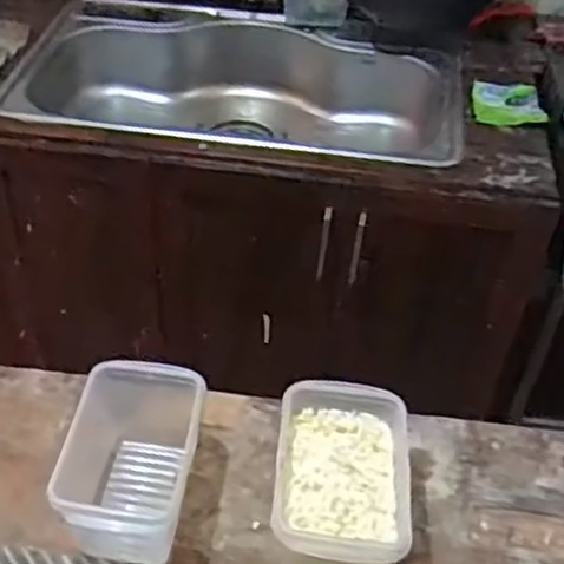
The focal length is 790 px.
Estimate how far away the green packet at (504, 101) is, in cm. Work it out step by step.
Opposite edges: (471, 110), (548, 116)
True span ~ 13.8 cm
Span in pixels = sqrt((548 - 471)**2 + (116 - 110)**2) = 77 px
Depth = focal length * true span / span in pixels = 790 * 13.8 / 77 = 141.6 cm
